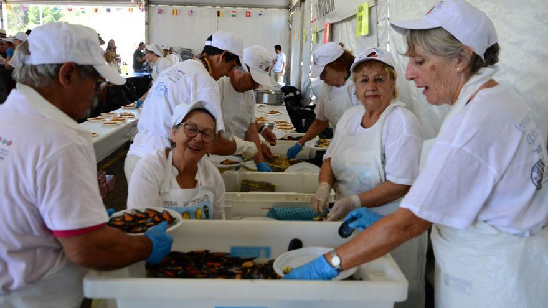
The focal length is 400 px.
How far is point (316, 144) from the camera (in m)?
3.840
